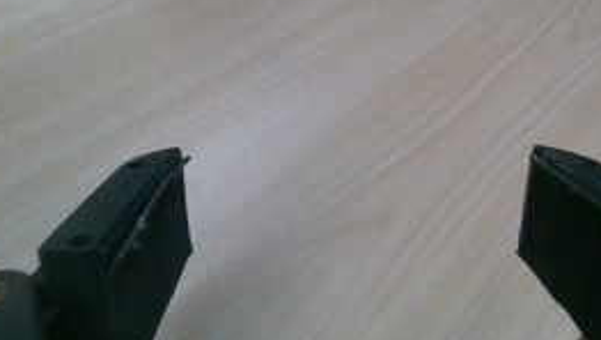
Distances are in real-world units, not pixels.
est. distance the point at (26,44) to the point at (308,336): 13 cm.
est. distance the point at (95,90) to the point at (104,306): 11 cm.
est. distance the point at (510,12) to the point at (544,331): 14 cm.
depth reading for the point at (297,65): 19 cm.
the point at (95,90) depth (from camera): 16 cm.
closer to viewer the point at (510,12) vs the point at (544,331): The point at (544,331).
the point at (104,306)-the point at (308,336) closer to camera: The point at (104,306).
the point at (26,44) observed depth: 16 cm.
